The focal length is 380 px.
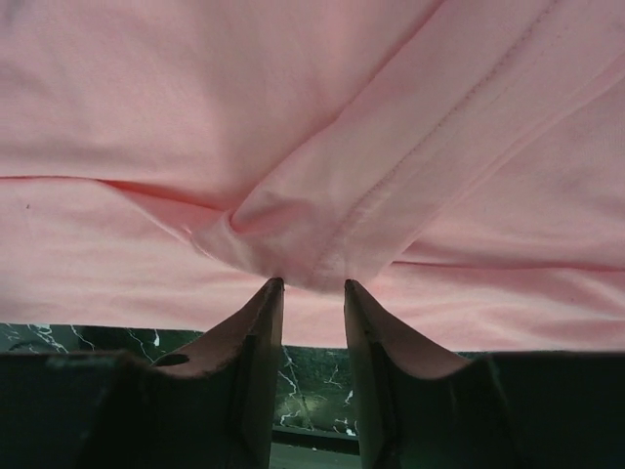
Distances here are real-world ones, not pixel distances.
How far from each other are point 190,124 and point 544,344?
0.587 ft

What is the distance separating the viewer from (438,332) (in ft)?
0.610

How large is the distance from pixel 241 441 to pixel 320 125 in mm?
98

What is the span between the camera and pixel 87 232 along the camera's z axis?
191mm

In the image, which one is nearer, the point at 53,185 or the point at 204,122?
the point at 204,122

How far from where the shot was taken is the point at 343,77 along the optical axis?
0.119m

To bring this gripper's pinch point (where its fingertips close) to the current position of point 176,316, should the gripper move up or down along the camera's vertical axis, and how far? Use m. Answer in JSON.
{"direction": "down", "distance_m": 0.029}

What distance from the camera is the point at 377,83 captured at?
11.4 cm

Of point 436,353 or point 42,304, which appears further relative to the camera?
point 42,304

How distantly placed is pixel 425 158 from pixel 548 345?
0.114 metres

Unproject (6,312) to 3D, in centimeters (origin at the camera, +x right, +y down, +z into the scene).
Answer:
(-21.7, 5.1, 26.5)

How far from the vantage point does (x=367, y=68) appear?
0.115 m

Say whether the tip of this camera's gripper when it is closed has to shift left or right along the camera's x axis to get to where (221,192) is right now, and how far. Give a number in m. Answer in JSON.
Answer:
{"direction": "left", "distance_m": 0.037}

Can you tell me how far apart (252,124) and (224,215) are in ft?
0.119

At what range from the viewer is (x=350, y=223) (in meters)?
0.147

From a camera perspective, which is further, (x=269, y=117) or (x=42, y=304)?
(x=42, y=304)

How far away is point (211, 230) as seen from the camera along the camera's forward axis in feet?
0.489

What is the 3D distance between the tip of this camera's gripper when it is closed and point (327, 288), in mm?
14

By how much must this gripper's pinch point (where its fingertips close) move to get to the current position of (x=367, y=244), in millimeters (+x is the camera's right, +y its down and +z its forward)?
(22, -17, 2)

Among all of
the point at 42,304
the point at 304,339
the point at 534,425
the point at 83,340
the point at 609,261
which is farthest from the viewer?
the point at 83,340

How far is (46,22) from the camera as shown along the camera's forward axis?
12.4cm

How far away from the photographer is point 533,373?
3.3 centimetres

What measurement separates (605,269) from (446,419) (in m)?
0.139

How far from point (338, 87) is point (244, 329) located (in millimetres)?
79

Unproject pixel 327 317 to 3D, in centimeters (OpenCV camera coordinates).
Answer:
(0.6, 4.0, 19.3)

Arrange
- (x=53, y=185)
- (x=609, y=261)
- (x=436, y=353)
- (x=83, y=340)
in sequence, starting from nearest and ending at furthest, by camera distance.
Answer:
(x=436, y=353)
(x=609, y=261)
(x=53, y=185)
(x=83, y=340)

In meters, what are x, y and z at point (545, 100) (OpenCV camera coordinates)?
(0.065, -0.039, 0.107)
